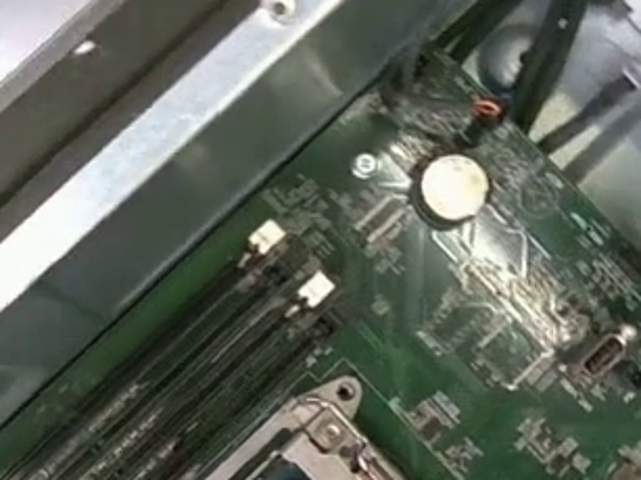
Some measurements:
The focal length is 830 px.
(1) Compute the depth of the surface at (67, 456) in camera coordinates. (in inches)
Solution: 9.3 inches
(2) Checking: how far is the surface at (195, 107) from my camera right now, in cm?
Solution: 10.6 centimeters
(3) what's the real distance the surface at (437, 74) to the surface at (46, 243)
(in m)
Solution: 0.191 meters
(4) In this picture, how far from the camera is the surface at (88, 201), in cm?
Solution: 10.2 centimeters
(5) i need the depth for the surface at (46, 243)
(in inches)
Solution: 4.0 inches
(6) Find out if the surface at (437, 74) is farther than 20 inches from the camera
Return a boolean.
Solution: false
